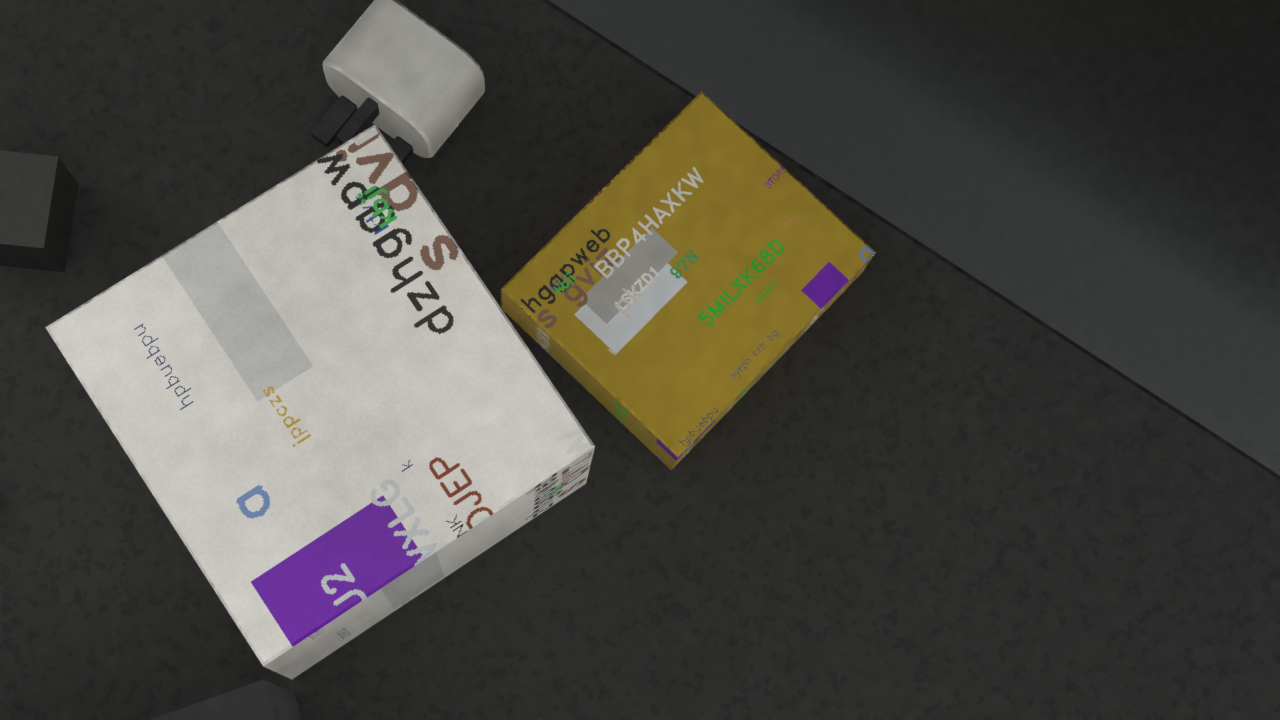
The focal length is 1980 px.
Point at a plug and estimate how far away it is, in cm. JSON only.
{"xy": [398, 82], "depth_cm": 59.9}
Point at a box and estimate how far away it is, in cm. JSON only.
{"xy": [326, 403], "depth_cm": 53.8}
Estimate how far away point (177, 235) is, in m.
0.618
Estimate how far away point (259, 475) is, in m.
0.533
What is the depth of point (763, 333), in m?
0.596
